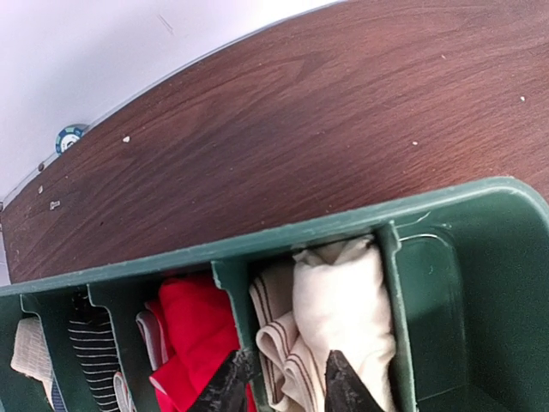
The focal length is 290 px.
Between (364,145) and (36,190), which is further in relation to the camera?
(36,190)

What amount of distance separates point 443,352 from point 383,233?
112 millimetres

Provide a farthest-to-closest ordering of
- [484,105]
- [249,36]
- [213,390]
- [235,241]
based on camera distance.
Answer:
[249,36] > [484,105] > [235,241] > [213,390]

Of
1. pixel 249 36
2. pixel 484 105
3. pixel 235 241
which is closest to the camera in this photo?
pixel 235 241

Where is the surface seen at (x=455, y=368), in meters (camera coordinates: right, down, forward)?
(0.109, 0.097, 0.142)

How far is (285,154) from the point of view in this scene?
0.176m

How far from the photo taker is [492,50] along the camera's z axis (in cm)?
16.5

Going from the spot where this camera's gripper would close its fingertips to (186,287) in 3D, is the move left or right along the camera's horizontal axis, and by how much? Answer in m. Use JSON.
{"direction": "left", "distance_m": 0.042}

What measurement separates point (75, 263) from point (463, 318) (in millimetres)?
281

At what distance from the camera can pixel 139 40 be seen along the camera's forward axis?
16.9cm

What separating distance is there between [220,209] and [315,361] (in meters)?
0.109

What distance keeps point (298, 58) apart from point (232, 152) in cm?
8.3

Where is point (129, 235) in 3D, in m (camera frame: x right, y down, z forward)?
(-0.107, 0.015, 0.185)

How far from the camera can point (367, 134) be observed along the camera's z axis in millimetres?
171

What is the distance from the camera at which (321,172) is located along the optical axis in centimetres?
17.2

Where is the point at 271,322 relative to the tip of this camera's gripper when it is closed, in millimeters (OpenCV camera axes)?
(-5, -10, 18)

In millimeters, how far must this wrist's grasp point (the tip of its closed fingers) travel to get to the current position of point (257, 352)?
17

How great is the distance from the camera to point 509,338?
0.331ft

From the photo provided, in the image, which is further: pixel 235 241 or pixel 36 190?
pixel 36 190

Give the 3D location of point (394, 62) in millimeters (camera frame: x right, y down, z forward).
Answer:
(79, -108, 175)

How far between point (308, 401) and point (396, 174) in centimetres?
13.3

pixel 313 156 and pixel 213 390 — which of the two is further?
pixel 313 156

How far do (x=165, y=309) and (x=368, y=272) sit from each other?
0.090m

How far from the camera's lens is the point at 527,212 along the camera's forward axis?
7.8cm

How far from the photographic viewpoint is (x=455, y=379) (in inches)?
5.53

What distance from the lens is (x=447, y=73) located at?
16.8cm

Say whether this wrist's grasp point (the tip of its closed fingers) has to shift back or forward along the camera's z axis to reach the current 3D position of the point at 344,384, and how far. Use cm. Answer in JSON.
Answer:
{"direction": "back", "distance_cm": 2.6}
